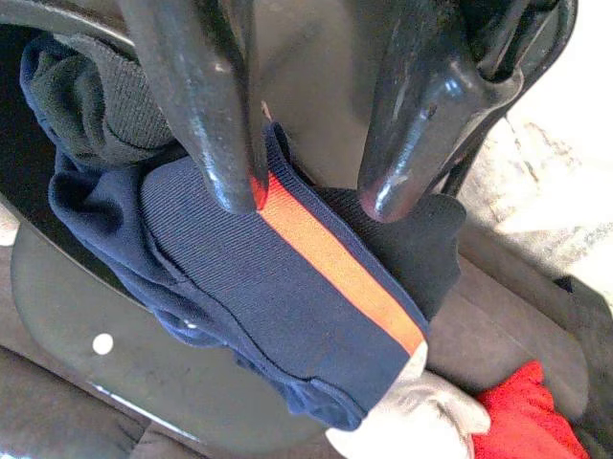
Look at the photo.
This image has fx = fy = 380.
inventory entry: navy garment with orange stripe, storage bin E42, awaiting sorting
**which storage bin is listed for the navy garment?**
bin E42

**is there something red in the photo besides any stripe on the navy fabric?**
yes, there's a bright red cloth near the bottom right.

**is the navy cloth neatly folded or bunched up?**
bunched up

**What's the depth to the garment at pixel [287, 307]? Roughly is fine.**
16 cm

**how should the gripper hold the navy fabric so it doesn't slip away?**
pinch it firmly between the fingers

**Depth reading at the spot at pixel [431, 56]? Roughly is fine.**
6 cm

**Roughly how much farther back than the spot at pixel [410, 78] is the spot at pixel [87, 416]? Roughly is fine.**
75 cm

